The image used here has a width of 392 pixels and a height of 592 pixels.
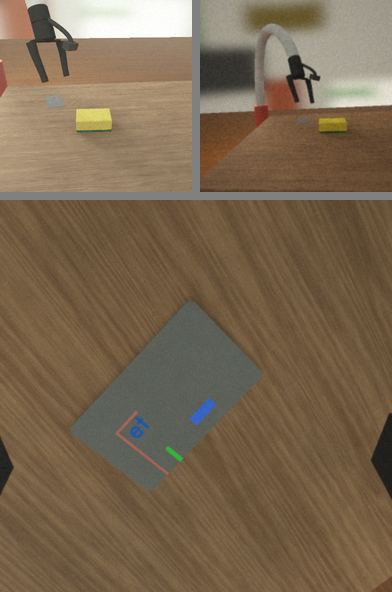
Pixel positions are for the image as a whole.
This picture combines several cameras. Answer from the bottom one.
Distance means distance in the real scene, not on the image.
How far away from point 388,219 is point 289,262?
0.183 ft

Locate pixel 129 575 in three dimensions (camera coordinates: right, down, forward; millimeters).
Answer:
(-37, 100, 207)

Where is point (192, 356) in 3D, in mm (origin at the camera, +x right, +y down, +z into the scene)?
(-1, -19, 182)

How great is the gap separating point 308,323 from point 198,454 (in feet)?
0.291

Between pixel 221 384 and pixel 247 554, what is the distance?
0.106 metres

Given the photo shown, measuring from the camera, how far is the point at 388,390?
0.699ft

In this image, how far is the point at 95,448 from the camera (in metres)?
0.184

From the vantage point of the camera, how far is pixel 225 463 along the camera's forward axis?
202mm

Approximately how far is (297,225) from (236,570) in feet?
0.628

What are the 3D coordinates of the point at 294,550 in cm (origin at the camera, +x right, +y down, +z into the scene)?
(6.0, 9.4, 22.8)

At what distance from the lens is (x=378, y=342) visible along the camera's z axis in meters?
0.204

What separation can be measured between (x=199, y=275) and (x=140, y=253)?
0.028 meters

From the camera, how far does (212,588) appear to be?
0.729ft

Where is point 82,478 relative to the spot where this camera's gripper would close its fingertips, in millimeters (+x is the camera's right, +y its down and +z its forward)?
(-56, 29, 83)

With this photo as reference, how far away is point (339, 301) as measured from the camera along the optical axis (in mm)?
193

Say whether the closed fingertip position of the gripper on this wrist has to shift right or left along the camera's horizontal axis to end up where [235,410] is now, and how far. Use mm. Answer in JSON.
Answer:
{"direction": "right", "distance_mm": 22}

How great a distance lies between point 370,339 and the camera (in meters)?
0.202

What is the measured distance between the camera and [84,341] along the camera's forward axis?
170mm

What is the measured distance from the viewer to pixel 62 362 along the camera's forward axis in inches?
6.72

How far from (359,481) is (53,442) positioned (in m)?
0.176
